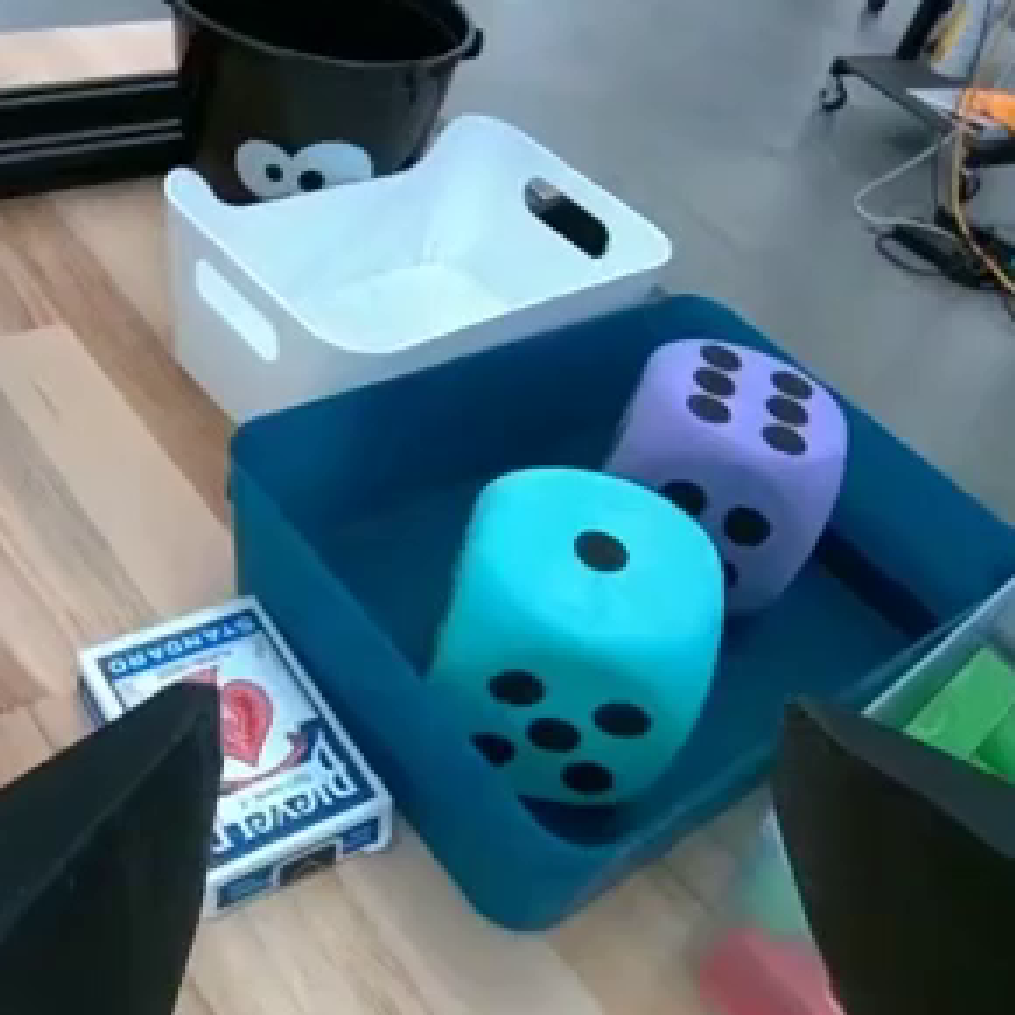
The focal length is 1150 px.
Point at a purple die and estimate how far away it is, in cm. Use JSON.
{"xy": [729, 435], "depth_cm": 40.5}
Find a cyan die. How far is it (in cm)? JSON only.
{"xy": [575, 659], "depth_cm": 33.2}
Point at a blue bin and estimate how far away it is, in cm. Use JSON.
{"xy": [365, 467], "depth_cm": 43.9}
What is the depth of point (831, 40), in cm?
382.2
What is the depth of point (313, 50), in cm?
60.8
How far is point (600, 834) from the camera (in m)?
0.377
